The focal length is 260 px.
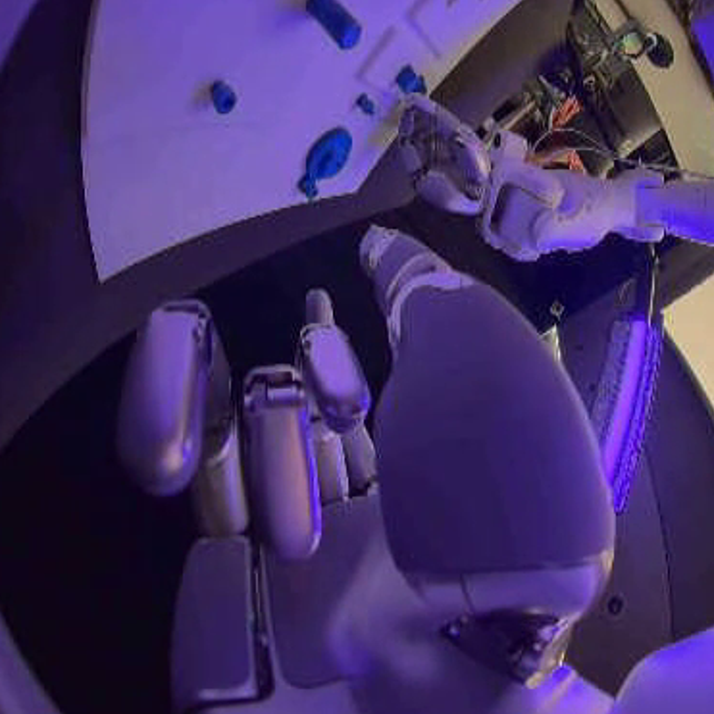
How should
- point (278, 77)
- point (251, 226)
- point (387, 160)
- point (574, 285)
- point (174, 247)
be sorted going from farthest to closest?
point (574, 285) → point (387, 160) → point (251, 226) → point (174, 247) → point (278, 77)

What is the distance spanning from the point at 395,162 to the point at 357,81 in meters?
0.27

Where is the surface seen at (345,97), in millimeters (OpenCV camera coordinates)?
(-18, -206, 208)

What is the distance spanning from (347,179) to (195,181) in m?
0.26

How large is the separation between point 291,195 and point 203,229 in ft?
0.40

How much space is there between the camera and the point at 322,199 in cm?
37.8

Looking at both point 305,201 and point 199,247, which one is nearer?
point 199,247

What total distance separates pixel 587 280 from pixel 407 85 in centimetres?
337.2

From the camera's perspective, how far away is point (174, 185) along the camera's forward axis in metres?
0.15

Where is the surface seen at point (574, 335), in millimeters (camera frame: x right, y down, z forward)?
(2357, -163, 2174)

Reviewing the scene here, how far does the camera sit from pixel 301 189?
0.29 metres

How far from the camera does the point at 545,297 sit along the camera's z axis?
2.41 metres

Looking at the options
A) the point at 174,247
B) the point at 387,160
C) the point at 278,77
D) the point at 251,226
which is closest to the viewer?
the point at 278,77

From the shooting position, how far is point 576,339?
214.9 cm

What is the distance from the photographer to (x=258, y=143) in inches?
7.42

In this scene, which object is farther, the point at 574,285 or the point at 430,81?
the point at 574,285

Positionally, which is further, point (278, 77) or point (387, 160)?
point (387, 160)

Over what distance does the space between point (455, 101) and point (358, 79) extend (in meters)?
0.27

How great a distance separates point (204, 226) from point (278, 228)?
13.8 cm

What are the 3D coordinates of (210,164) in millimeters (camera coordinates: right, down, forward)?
(-120, -119, 168)

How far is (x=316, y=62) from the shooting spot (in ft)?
0.49

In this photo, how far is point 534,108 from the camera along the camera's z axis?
107.5 cm

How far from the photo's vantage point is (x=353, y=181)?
39.8 centimetres
